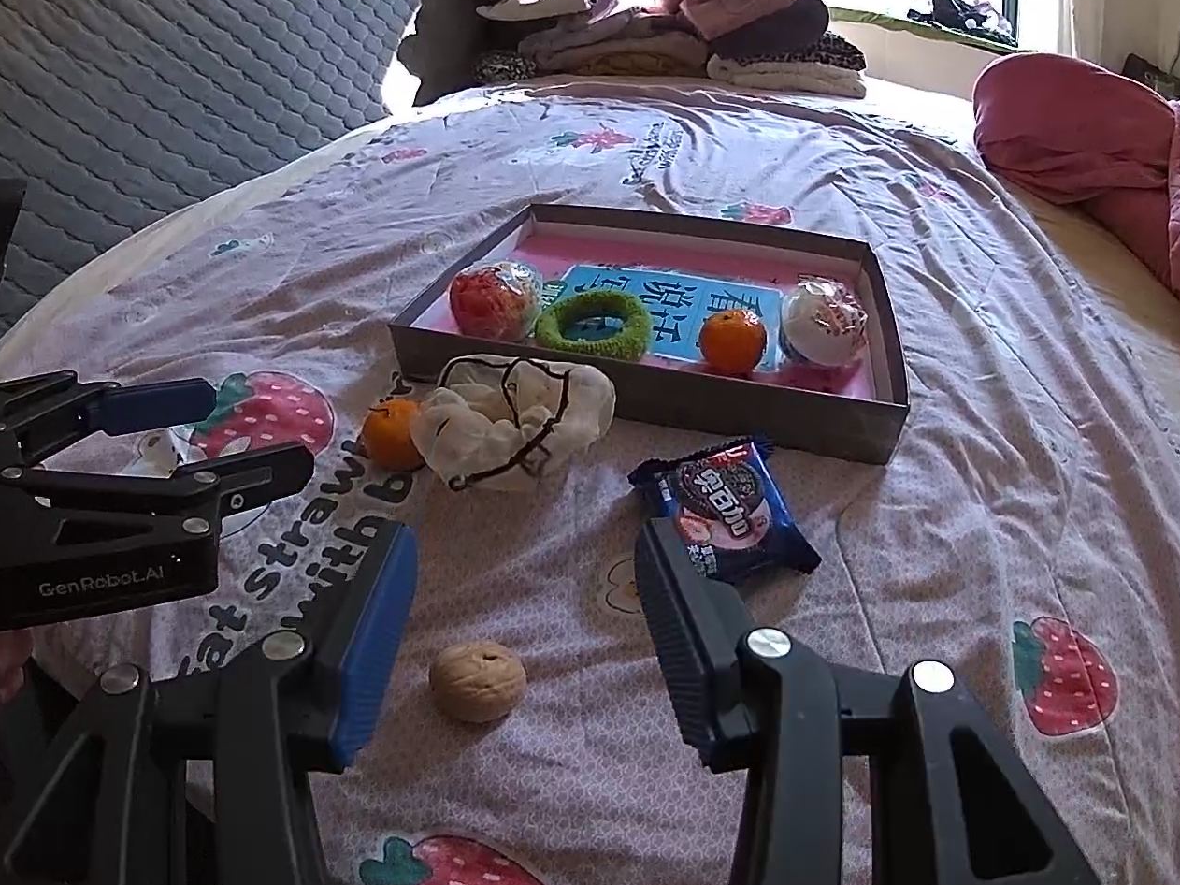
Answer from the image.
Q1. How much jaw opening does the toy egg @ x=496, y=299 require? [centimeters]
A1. My estimate is 5.6 cm.

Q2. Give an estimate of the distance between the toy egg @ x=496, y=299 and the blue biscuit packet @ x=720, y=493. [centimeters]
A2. About 17.3 cm apart.

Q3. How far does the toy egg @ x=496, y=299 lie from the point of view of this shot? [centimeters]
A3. 33.4 cm, roughly.

